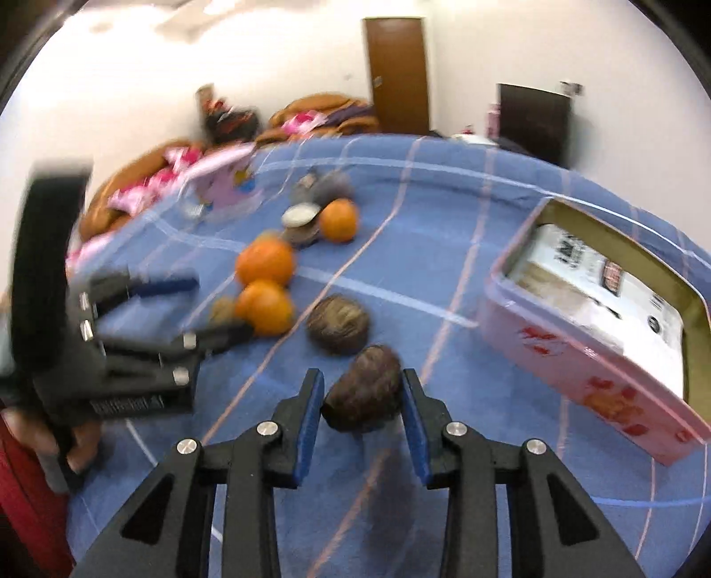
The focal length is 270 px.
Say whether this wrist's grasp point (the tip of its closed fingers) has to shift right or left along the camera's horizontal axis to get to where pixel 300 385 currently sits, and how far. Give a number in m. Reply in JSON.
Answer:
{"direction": "left", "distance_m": 0.034}

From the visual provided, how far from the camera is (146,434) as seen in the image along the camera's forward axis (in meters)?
0.125

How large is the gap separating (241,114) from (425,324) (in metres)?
4.141

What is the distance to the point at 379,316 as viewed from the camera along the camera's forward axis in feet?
0.585

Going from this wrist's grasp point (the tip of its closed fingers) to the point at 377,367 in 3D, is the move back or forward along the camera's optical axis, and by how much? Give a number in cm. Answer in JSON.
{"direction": "back", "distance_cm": 2.2}

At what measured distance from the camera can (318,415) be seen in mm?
99

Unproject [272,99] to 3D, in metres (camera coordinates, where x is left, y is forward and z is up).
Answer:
(1.282, 3.046, 3.066)

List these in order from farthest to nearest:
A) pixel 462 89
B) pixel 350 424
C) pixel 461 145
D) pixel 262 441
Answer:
pixel 462 89 > pixel 461 145 > pixel 350 424 > pixel 262 441

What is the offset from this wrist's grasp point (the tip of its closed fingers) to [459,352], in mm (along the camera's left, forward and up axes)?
(-59, 23, 9)

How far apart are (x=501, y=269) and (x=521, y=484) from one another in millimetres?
112

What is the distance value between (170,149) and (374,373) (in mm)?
3532

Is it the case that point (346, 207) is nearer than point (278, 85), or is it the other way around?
point (346, 207)

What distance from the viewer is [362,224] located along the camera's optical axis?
0.263 metres

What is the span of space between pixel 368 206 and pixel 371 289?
12.9 cm

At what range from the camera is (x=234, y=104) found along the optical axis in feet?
9.849

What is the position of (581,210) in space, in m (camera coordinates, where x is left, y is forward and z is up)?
(-0.193, 0.167, 0.084)

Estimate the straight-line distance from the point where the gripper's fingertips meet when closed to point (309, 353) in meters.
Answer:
0.046

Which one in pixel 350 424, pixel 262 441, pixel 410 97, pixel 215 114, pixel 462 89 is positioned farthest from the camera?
pixel 410 97

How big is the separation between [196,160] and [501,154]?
10.498 feet

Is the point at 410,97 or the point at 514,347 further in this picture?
the point at 410,97

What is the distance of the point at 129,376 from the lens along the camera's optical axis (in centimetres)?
8.7

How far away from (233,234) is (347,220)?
145mm

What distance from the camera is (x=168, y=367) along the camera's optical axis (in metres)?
0.099

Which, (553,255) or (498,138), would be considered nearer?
(553,255)

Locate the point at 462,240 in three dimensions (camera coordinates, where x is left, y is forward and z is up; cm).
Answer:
(-9.4, 22.9, 5.9)

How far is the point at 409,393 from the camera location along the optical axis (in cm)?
9.7

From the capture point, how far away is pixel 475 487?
5.1 cm
